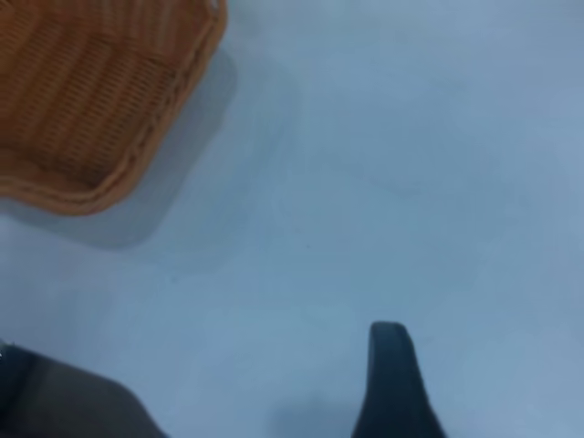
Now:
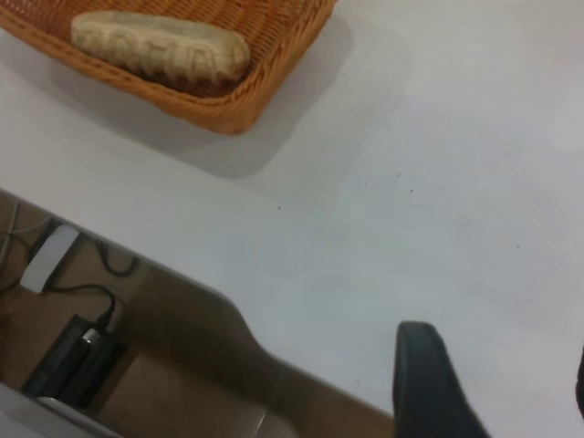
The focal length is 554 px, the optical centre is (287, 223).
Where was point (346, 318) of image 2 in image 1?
[250, 391]
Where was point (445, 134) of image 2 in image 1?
[337, 179]
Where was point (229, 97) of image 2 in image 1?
[98, 191]
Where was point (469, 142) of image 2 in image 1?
[361, 186]
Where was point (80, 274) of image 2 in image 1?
out of view
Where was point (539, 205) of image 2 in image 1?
[431, 249]
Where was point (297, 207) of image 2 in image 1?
[191, 275]
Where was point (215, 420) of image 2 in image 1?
hidden
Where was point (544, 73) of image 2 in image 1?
[431, 104]
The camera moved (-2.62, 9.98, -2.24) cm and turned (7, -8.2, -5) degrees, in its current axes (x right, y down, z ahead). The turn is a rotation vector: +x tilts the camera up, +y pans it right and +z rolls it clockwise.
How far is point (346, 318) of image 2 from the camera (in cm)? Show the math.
Match in image 1: (250, 391)
Lens distortion: small
With the camera's turn undone = (250, 391) rotated by (-7, 8.2, 5) degrees = (311, 467)
Shift in y = 467 − 318 = 149 px
Pixels from centre = 467 − 223 = 244 px
Depth = (focal length × move down − pixels from centre × move ahead) / shift = (554 × 9.98 − 244 × (-2.24)) / 149 = (5528.92 − (-546.56)) / 149 = 6075.48 / 149 = 40.8 cm
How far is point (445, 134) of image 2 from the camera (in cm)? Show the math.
Match in image 1: (337, 179)
Lens distortion: small
With the camera's turn undone = (337, 179) rotated by (-7, 8.2, 5) degrees = (419, 255)
Shift in y = 255 − 134 = 121 px
Pixels from centre = 255 − 223 = 32 px
Depth = (focal length × move down − pixels from centre × move ahead) / shift = (554 × 9.98 − 32 × (-2.24)) / 121 = (5528.92 − (-71.68)) / 121 = 5600.6 / 121 = 46.3 cm
